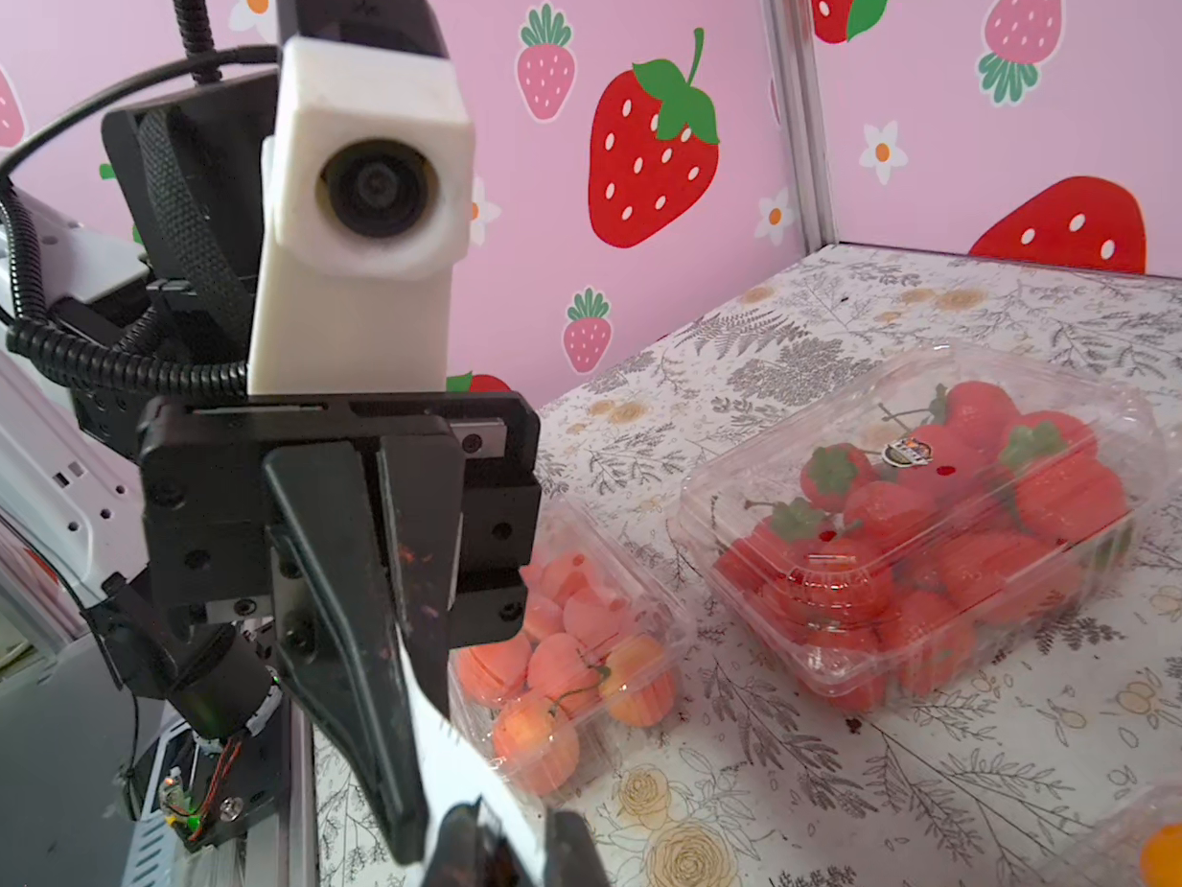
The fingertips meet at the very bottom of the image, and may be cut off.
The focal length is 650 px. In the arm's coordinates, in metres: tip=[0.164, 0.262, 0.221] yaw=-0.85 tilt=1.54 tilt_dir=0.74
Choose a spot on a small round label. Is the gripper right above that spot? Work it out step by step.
Small round label: pixel (909, 451)
Spot straight below the gripper: (511, 857)
Error right in the image: about 0.172 m
Error up in the image: about 0.238 m
Image right, in the arm's axes = (cos(yaw), sin(yaw)) = (cos(-0.85), sin(-0.85)) = (0.660, -0.751)
Image up, in the arm's axes = (-sin(yaw), cos(yaw)) = (0.751, 0.660)
Move = error right * image right + error up * image up = 0.172 * (0.660, -0.751) + 0.238 * (0.751, 0.660) = (0.292, 0.028) m
New position = tip + move = (0.164, 0.262) + (0.292, 0.028) = (0.456, 0.290) m
Distance to move = sqrt(0.292^2 + 0.028^2) = 0.293 m
Lined up (within 0.02 m)? 0.293 >= 0.02, so no
